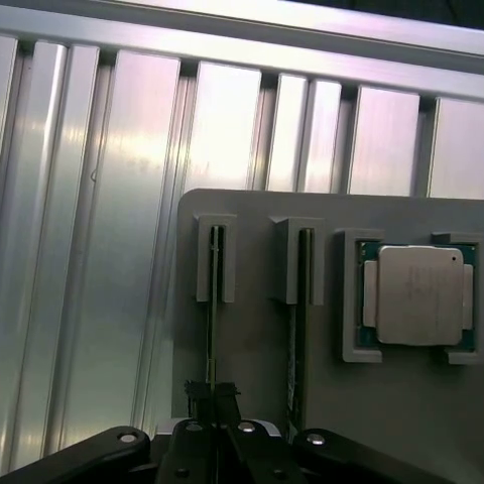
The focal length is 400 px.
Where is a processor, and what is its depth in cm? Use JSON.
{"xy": [419, 295], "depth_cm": 17.2}
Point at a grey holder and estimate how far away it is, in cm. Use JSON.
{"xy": [257, 349], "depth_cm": 18.2}
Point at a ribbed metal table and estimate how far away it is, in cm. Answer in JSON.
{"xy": [20, 252], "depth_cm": 18.6}
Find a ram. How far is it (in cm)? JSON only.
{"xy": [214, 304], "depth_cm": 16.3}
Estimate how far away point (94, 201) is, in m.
0.188
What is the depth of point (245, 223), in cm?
18.5
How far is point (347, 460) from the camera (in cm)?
9.0
